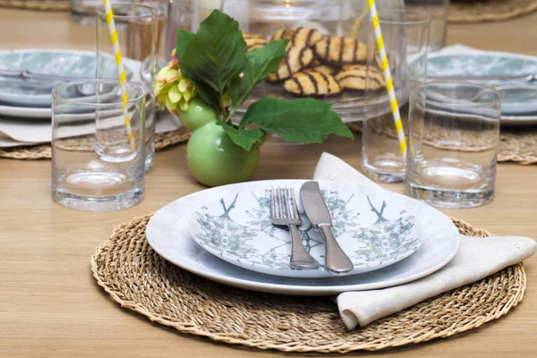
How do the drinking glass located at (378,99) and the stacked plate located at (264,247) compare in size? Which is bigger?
The stacked plate.
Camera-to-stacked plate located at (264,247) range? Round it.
1.17 m.
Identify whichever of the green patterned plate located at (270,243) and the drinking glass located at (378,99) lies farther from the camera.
The drinking glass.
